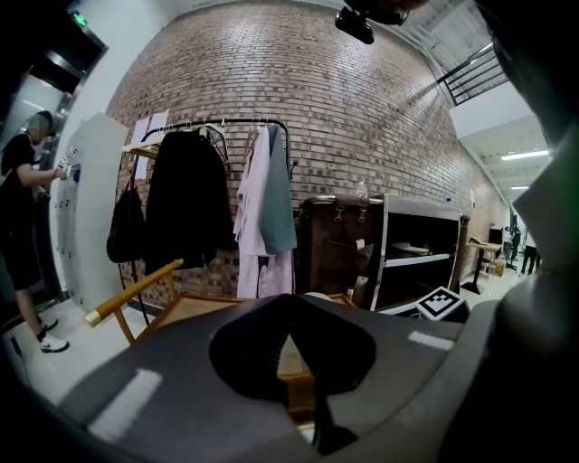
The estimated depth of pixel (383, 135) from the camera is 95.8 centimeters.
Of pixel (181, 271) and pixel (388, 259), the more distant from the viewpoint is pixel (181, 271).
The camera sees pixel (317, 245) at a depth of 56.2 centimeters.
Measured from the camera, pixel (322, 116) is 88.4 centimeters away.
